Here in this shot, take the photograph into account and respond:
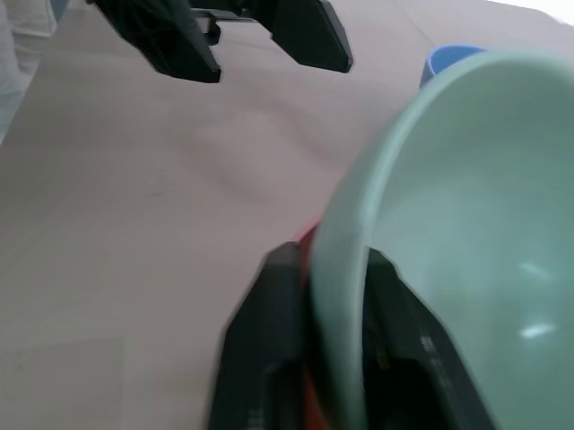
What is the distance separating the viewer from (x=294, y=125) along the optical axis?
0.27 meters

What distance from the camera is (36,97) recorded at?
24.9 cm

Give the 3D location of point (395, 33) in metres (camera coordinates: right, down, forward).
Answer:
(0.147, -0.235, 0.455)

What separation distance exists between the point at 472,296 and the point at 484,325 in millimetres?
13

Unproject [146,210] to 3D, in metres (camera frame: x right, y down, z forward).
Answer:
(-0.079, -0.003, 0.205)

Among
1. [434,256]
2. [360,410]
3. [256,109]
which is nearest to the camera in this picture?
[360,410]

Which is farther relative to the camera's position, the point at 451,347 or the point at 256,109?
the point at 256,109

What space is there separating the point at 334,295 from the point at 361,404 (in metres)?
0.02

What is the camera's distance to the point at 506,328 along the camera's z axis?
5.29 inches

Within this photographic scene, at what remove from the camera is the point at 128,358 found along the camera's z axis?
0.16 meters

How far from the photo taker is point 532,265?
13.4 centimetres

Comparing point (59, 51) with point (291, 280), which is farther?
point (59, 51)

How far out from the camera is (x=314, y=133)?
0.892 feet

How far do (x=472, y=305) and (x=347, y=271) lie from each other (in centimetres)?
9.7

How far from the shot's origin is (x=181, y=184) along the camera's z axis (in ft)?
0.72

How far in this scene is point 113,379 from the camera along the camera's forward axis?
152mm

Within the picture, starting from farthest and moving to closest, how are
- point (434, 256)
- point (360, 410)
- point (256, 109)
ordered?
point (256, 109), point (434, 256), point (360, 410)

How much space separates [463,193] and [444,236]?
0.02m

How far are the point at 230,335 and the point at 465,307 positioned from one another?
0.360 ft

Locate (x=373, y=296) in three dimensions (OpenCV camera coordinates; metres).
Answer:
(0.016, 0.014, 0.061)

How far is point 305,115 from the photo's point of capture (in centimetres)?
28.4

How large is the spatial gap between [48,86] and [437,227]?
0.923 feet

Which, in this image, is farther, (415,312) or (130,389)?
(130,389)
